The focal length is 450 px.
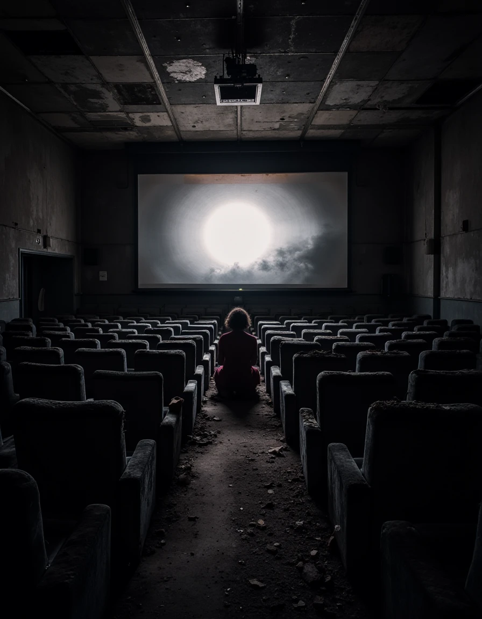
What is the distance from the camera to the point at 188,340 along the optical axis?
4.63 m

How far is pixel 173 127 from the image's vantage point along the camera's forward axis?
1116 cm

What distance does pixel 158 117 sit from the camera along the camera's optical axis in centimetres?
1045

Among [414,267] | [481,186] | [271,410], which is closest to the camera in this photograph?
[271,410]

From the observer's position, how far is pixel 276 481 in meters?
2.96

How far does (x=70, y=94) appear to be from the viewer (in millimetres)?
9156

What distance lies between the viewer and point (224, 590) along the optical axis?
1.88 meters

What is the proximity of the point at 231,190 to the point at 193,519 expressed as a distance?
11318 mm

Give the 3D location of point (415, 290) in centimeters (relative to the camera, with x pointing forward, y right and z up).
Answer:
(1218, 476, 52)

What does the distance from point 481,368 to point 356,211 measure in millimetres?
9729

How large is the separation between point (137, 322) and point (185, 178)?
645cm

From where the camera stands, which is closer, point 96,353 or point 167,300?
point 96,353

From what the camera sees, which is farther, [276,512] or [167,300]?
[167,300]

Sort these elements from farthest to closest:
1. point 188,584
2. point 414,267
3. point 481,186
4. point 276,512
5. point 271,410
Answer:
1. point 414,267
2. point 481,186
3. point 271,410
4. point 276,512
5. point 188,584

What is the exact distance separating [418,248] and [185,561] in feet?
37.4

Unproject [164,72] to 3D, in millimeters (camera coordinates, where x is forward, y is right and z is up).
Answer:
(8203, -1407, 4358)

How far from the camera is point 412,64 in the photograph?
7941 mm

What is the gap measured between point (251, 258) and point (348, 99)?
491 cm

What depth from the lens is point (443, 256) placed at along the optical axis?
413 inches

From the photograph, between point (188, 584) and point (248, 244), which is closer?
point (188, 584)

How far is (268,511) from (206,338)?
3.87 meters

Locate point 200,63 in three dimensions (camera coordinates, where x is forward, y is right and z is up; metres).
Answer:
(7.84, -0.71, 4.33)

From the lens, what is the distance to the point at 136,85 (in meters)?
8.78
